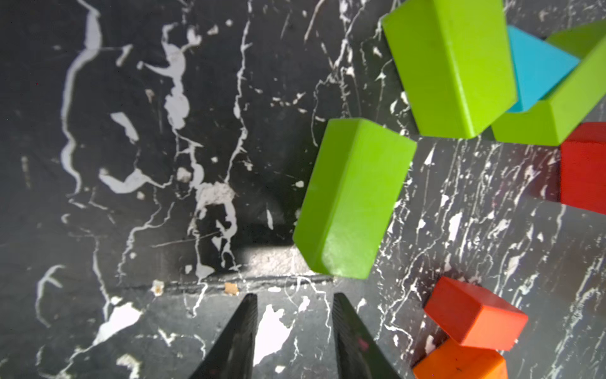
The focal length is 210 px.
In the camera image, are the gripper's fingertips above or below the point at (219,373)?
The gripper's fingertips appear above the point at (219,373) in the camera image.
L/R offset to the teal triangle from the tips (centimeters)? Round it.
The off-center distance of the teal triangle from the gripper centerline is 11 cm right.
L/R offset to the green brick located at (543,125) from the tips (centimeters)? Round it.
The off-center distance of the green brick located at (543,125) from the gripper centerline is 13 cm right.
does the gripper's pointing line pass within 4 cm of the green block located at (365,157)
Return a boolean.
false
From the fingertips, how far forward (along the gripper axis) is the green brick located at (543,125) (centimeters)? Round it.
The forward distance from the fingertips along the tool axis to the green brick located at (543,125) is 5 cm.
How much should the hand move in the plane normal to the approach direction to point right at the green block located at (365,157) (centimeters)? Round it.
The in-plane displacement from the gripper axis to the green block located at (365,157) amounts to 2 cm right and 6 cm up.
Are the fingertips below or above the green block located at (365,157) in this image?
The fingertips appear below the green block located at (365,157) in the image.
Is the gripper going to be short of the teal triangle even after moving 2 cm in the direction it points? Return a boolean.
true
